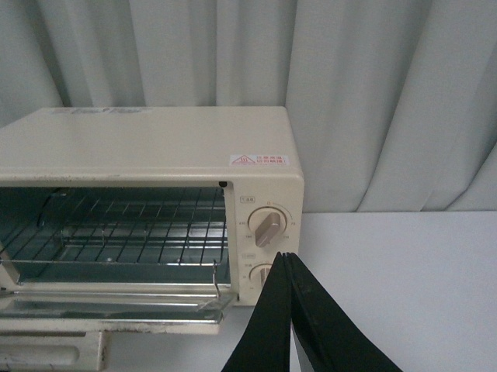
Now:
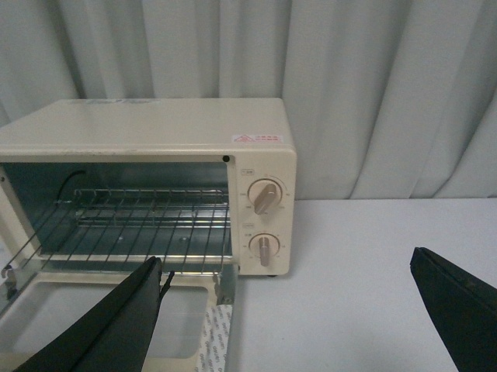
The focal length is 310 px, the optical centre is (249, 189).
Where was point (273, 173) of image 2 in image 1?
[277, 201]
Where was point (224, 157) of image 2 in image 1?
[220, 182]
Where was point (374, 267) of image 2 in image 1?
[386, 293]
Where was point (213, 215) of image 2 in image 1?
[208, 234]
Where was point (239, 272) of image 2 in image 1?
[238, 302]
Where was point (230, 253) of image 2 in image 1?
[228, 280]
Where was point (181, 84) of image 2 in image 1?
[174, 90]
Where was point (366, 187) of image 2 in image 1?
[376, 200]
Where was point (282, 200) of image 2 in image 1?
[286, 229]
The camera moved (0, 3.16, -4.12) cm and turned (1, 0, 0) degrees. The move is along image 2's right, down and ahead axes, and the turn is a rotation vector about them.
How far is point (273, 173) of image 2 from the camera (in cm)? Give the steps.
Match in image 1: (277, 201)
Lens distortion: small
With the camera's turn undone = (277, 201) rotated by (-1, 0, 0) degrees = (277, 206)
Parallax in y = 206 − 173 = 33 px
Pixels from centre = 206 − 189 = 17 px
Depth = (focal length × move down − pixels from centre × move ahead) ÷ parallax = (310 × 3.16 − 17 × (-4.12)) ÷ 33 = (979.6 − (-70.04)) ÷ 33 = 1049.64 ÷ 33 = 31.8 cm
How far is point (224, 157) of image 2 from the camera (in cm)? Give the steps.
Match in image 1: (220, 182)
Lens distortion: small
With the camera's turn undone = (220, 182) rotated by (-1, 0, 0) degrees = (220, 187)
Parallax in y = 187 − 157 = 30 px
Pixels from centre = 187 − 189 = -2 px
Depth = (focal length × move down − pixels from centre × move ahead) ÷ parallax = (310 × 3.16 − (-2) × (-4.12)) ÷ 30 = (979.6 − 8.24) ÷ 30 = 971.36 ÷ 30 = 32.4 cm
